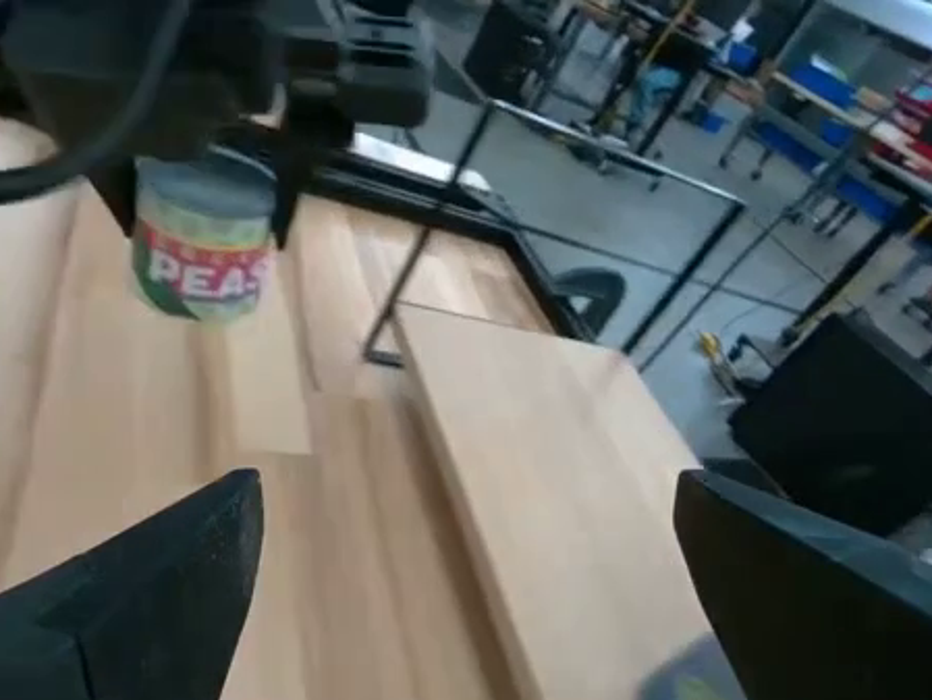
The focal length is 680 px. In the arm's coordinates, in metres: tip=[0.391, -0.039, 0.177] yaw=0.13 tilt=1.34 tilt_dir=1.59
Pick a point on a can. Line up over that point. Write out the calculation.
Can: pixel (202, 260)
Where the gripper would land: below the picture
Error right in the picture ~ -0.074 m
Error up in the picture ~ 0.180 m
Picture right, in the arm's axes = (cos(yaw), sin(yaw)) = (cos(0.13), sin(0.13)) = (0.992, 0.130)
Picture up, in the arm's axes = (-sin(yaw), cos(yaw)) = (-0.130, 0.992)
Move = error right * picture right + error up * picture up = -0.074 * (0.992, 0.130) + 0.180 * (-0.130, 0.992) = (-0.097, 0.169) m
Goal = tip + move = (0.391, -0.039) + (-0.097, 0.169) = (0.294, 0.130) m
Distance to move = sqrt((-0.097)**2 + 0.169**2) = 0.195 m
Lined up before the move (within 0.02 m)? 0.195 >= 0.02, so no
